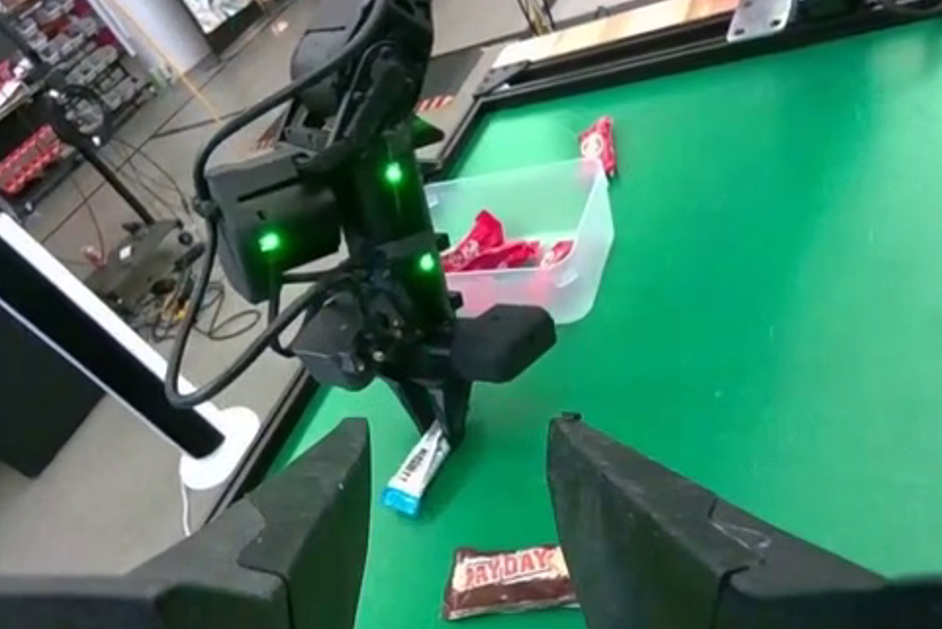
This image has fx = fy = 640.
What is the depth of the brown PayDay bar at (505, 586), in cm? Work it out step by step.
Actual size ≈ 3.1 cm
Endpoints: (502, 554), (509, 612)
Size in the image = sqrt((509 - 502)^2 + (612 - 554)^2) = 58 px
Depth = focal length * actual size / size in the image = 640 * 3.1 / 58 = 34.2 cm
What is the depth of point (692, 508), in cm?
7.1
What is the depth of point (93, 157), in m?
3.087
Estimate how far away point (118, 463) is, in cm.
220.1
